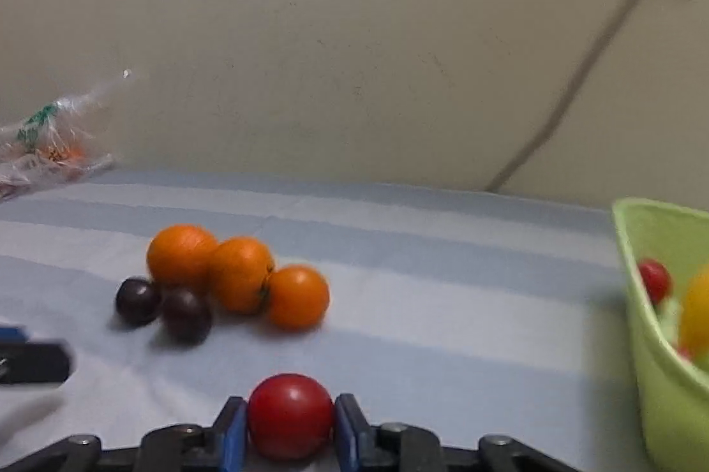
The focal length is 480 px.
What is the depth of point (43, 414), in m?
0.18
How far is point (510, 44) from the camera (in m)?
0.33
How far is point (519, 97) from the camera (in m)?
0.35
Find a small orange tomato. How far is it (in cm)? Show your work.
Position in the image: (297, 296)
Opposite edges: (297, 264), (297, 332)
Size in the image = 332 - 264 = 68 px
Physical size ≈ 3.1 cm
Depth = focal length * physical size / size in the image = 480 * 3.1 / 68 = 21.9 cm
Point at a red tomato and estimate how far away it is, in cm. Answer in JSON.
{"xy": [290, 416], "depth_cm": 12.7}
